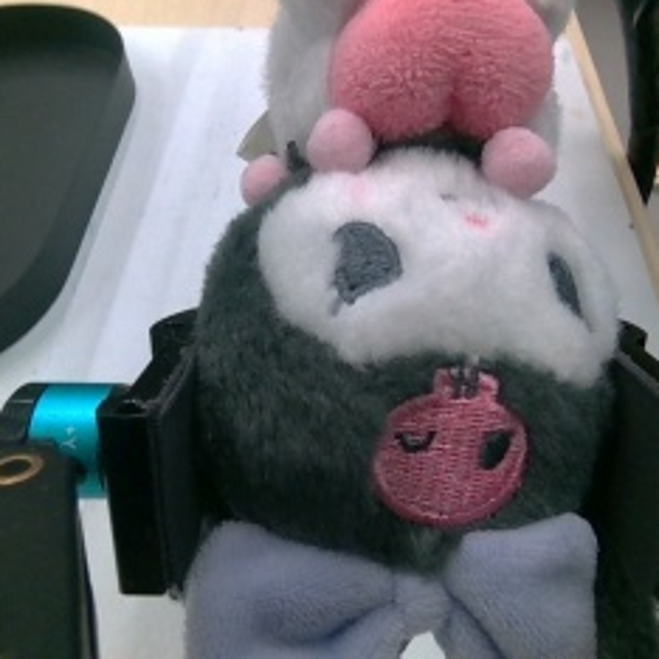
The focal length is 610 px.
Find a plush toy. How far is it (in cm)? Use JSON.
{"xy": [406, 342], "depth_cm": 5.9}
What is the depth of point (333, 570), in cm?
6.1
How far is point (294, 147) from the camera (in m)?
0.087
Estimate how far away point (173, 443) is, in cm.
6.6
